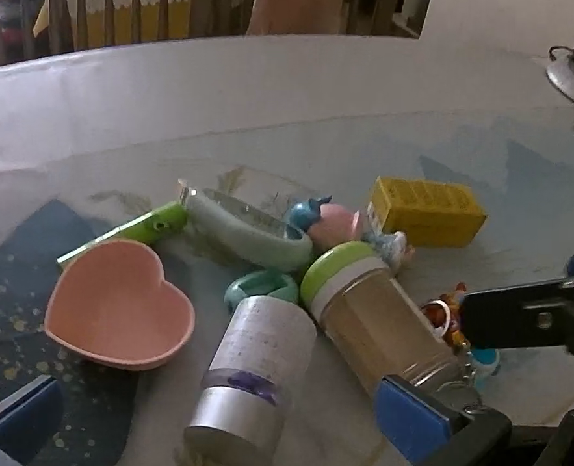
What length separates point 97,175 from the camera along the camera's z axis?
319mm

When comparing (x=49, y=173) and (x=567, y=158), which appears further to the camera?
(x=567, y=158)

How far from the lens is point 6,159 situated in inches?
12.54

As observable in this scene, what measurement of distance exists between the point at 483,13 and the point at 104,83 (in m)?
1.016

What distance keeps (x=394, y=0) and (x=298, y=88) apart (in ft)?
2.590

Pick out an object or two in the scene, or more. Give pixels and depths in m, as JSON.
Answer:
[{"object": "table", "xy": [159, 104], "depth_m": 0.397}]

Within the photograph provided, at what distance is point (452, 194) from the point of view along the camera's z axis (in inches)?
12.47

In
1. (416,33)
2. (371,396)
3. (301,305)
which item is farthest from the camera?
(416,33)

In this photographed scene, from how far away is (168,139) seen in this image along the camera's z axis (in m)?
0.361

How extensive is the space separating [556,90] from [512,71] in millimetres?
77

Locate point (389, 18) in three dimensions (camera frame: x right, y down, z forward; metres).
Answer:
(0.262, -0.524, 1.098)

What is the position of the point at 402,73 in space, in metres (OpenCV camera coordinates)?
(0.137, -0.184, 0.531)

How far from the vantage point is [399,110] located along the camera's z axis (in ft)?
1.508

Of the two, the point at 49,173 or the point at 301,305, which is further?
the point at 49,173

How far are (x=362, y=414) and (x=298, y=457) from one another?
1.59 inches

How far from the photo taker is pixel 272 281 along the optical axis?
25.2 centimetres

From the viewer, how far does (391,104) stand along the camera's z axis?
463 millimetres

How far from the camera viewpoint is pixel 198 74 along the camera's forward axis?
44.5 cm
